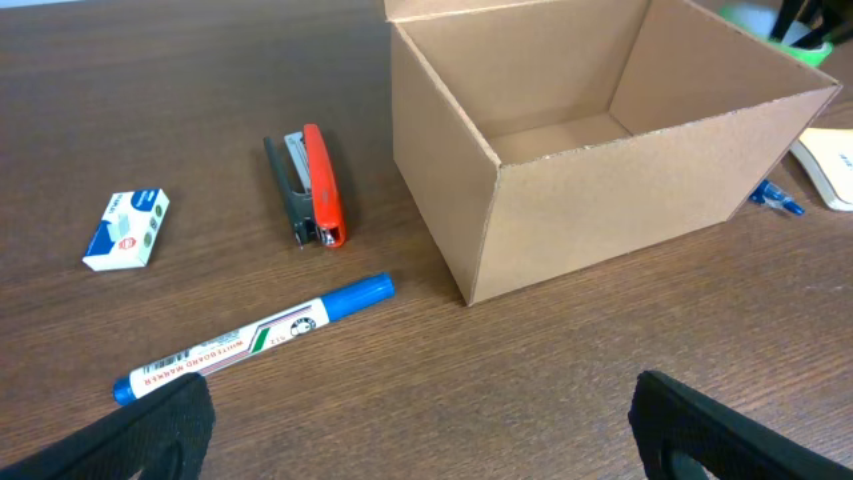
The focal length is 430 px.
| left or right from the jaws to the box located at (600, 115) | right |
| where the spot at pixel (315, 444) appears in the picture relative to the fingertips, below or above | below |
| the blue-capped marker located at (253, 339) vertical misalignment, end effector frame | down: 2.6 inches |
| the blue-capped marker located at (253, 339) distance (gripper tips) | 5.7 inches |
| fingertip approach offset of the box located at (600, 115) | 11.7 inches |
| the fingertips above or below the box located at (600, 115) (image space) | below |
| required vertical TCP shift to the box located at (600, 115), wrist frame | up: 0.3 inches |
